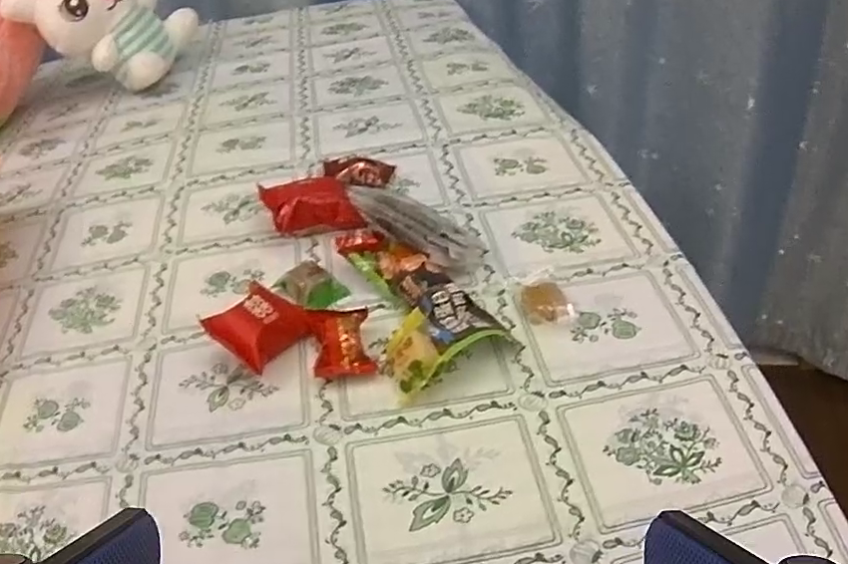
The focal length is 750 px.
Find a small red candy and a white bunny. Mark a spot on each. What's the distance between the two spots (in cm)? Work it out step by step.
Small red candy: pixel (262, 325), depth: about 38.2 cm
White bunny: pixel (91, 14), depth: about 63.2 cm
Gap across the image: about 38.4 cm
Depth gap = 63.2 - 38.2 = 25.0 cm
Total distance = sqrt(gap across the image^2 + depth gap^2) = sqrt(38.4^2 + 25.0^2) = 45.8 cm
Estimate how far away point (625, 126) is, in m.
0.996
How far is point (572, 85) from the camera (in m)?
0.983
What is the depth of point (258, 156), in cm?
55.7
